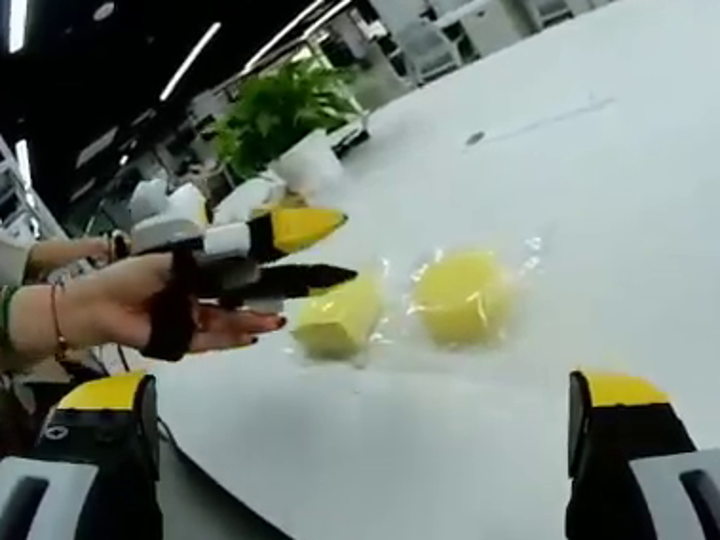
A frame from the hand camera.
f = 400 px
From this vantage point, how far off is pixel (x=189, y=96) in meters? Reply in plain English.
About 5.068 m.
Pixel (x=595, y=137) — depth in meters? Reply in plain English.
Estimated at 0.395 m.
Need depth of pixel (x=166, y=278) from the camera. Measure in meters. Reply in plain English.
The camera is 0.281 m from pixel (x=166, y=278).
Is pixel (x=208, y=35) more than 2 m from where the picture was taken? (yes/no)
Yes
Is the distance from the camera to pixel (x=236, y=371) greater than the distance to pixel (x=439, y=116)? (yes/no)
No
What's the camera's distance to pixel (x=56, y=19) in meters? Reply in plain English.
2.205 m or so.
